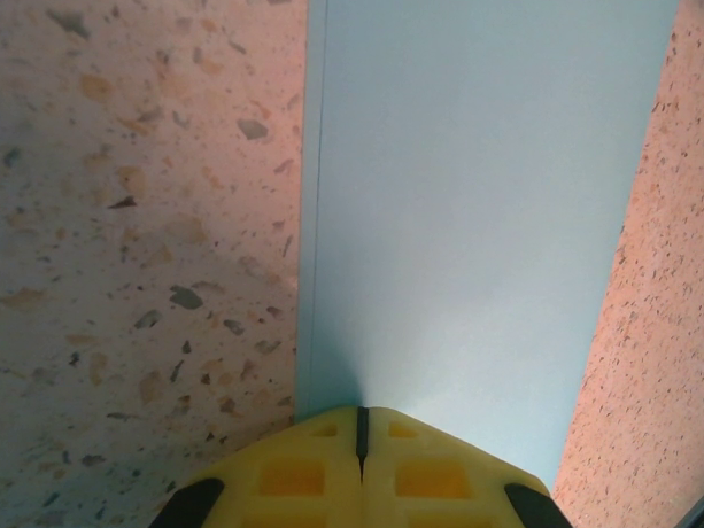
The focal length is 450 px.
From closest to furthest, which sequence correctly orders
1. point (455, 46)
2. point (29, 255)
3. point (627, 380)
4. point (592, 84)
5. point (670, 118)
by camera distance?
1. point (29, 255)
2. point (455, 46)
3. point (592, 84)
4. point (670, 118)
5. point (627, 380)

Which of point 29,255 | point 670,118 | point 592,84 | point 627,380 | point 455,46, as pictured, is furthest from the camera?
point 627,380

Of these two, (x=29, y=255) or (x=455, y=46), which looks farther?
(x=455, y=46)

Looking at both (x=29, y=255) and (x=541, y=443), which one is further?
(x=541, y=443)

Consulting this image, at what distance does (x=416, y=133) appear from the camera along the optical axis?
0.08 m

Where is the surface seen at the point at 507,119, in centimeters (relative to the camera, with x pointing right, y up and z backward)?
(3.2, 2.9, -9.0)

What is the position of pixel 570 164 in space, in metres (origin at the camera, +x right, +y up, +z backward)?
(0.053, 0.024, -0.107)

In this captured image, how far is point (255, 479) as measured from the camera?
6.4 cm

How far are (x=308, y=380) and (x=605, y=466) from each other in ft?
0.54

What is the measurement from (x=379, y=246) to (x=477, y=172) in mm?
27

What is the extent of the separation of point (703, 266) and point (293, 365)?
7.05 inches

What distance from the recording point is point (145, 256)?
2.42 inches

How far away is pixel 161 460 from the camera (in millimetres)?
72

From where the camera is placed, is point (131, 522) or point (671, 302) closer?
point (131, 522)

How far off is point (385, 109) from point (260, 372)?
4.9 cm

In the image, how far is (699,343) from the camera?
0.662ft

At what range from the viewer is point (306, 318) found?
0.08 meters

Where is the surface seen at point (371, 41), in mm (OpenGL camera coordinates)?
(3, 35, -70)

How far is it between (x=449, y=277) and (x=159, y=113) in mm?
64

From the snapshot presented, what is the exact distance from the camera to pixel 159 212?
2.40 inches

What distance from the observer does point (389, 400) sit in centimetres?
9.8

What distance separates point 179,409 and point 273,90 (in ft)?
0.17

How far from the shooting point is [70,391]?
6.2cm
